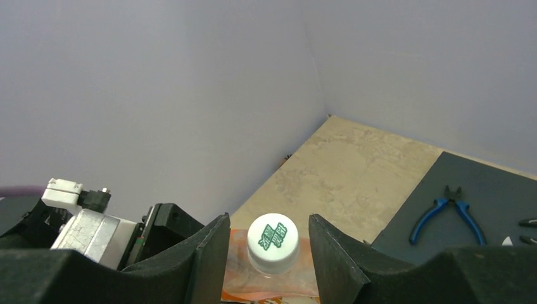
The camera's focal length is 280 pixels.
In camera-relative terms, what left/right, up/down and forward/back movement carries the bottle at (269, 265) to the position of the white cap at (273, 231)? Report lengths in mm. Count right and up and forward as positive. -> [2, 18, 5]
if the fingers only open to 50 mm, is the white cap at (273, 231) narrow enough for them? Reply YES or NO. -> YES
